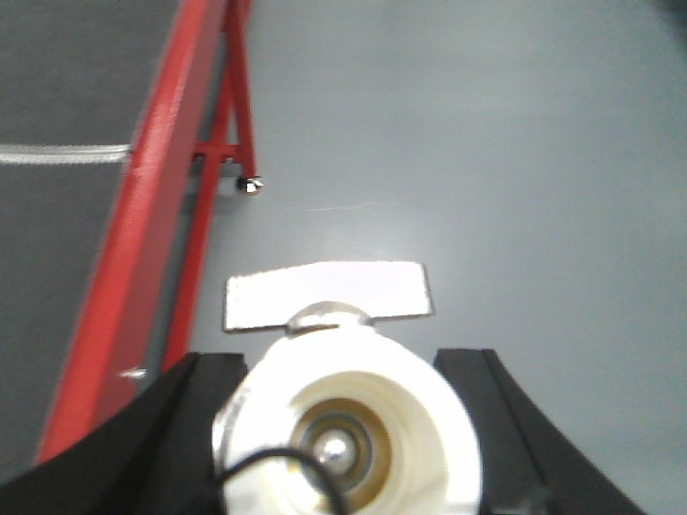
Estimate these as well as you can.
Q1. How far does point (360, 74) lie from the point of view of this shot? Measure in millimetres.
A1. 1883 mm.

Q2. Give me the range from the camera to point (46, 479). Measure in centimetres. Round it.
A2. 8 cm.

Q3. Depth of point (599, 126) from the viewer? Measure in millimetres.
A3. 1804 mm.

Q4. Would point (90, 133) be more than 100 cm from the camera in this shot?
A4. No.

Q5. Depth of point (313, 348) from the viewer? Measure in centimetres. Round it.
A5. 11 cm.

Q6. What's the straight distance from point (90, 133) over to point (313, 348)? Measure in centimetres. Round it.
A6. 58 cm.

